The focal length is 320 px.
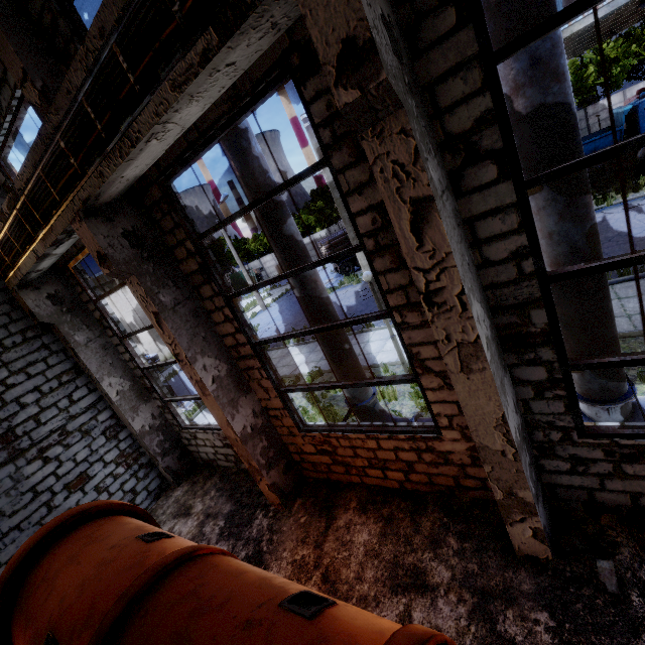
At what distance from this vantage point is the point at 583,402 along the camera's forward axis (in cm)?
462

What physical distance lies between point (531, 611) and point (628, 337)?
6.71 m

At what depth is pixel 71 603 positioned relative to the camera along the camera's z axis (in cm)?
398

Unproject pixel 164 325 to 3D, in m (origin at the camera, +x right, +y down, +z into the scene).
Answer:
(-2.66, 0.04, 5.43)

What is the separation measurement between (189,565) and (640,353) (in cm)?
548

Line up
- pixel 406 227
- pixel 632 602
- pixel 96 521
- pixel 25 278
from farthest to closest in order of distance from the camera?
1. pixel 25 278
2. pixel 96 521
3. pixel 632 602
4. pixel 406 227

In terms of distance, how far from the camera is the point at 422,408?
7934 mm

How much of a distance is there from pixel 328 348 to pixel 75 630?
4.98 m

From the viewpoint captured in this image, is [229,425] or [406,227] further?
[229,425]

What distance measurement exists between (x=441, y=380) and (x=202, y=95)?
14.1 feet

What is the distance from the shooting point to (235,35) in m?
2.57

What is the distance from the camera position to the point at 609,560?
3729 mm

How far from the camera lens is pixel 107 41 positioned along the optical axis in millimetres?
3164

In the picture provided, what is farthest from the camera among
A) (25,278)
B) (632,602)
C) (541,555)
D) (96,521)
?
(25,278)

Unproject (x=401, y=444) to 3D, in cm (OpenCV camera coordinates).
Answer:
(130, 202, 531)

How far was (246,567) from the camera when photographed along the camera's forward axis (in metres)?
3.81

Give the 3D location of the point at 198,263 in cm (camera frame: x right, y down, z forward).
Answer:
(-213, -101, 552)

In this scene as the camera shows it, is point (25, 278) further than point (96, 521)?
Yes

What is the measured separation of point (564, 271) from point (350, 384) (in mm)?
3211

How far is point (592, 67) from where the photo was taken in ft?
108

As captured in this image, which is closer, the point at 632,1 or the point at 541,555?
the point at 541,555

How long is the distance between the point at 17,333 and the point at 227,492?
6.15m

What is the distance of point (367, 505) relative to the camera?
19.4 feet
